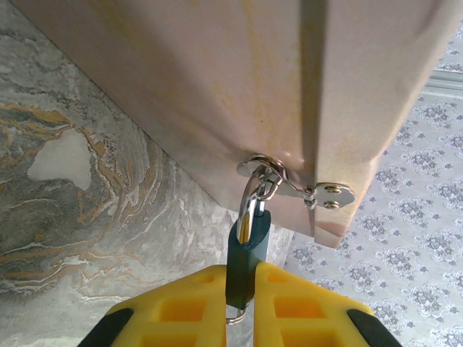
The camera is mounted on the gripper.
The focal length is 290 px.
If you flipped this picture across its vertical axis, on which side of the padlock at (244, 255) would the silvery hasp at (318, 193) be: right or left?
left

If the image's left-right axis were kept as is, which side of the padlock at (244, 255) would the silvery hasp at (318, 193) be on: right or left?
right

